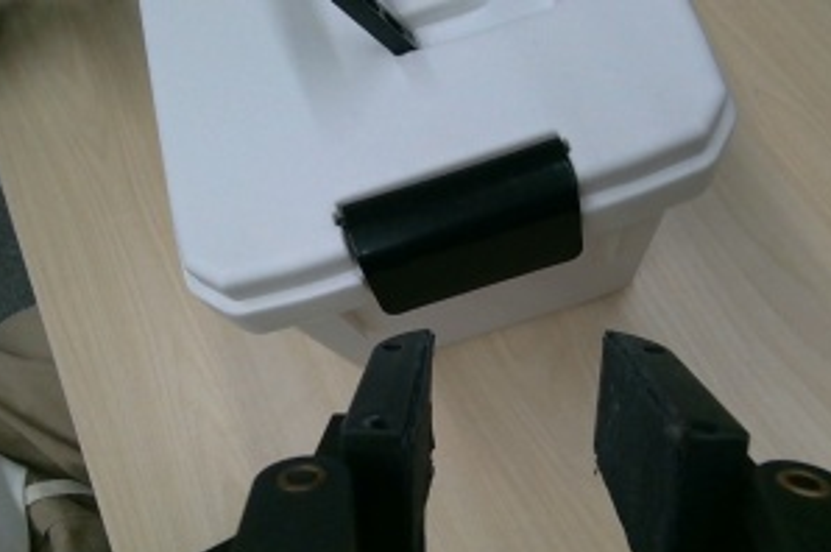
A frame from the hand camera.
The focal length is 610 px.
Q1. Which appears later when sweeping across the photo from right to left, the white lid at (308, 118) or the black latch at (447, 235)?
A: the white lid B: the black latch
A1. A: the white lid

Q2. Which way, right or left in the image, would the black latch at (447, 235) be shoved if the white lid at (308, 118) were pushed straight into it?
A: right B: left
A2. A: right

